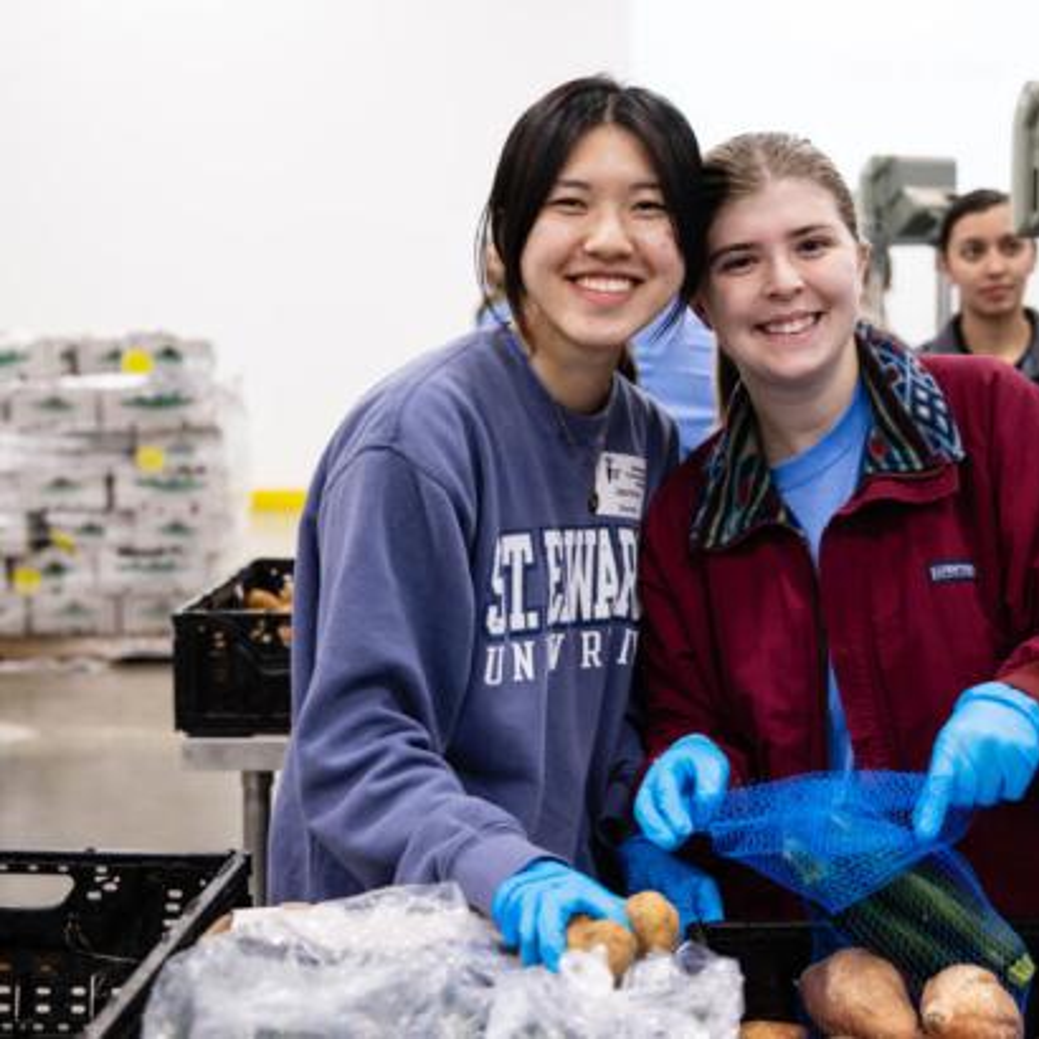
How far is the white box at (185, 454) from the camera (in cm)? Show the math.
Opposite edges: (133, 453), (227, 450)
Actual size ≈ 35.8 cm
Size in the image = √((227 − 133)² + (453 − 450)²) = 94 px
Focal length ≈ 1600 px
Distance from the camera = focal length × actual size / size in the image = 1600 × 35.8 / 94 = 609.4 cm
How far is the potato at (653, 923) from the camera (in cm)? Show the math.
Opposite edges: (651, 890), (651, 954)
Actual size ≈ 4.7 cm
Size in the image = 954 − 890 = 64 px
Distance from the camera = focal length × actual size / size in the image = 1600 × 4.7 / 64 = 117.5 cm
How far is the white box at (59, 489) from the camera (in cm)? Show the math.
Opposite edges: (18, 489), (112, 489)
Actual size ≈ 35.3 cm
Size in the image = 112 − 18 = 94 px
Distance from the camera = focal length × actual size / size in the image = 1600 × 35.3 / 94 = 600.9 cm
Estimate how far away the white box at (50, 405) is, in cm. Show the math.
Opposite edges: (0, 412), (101, 412)
Actual size ≈ 38.0 cm
Size in the image = 101 − 0 = 101 px
Distance from the camera = focal length × actual size / size in the image = 1600 × 38.0 / 101 = 602.0 cm
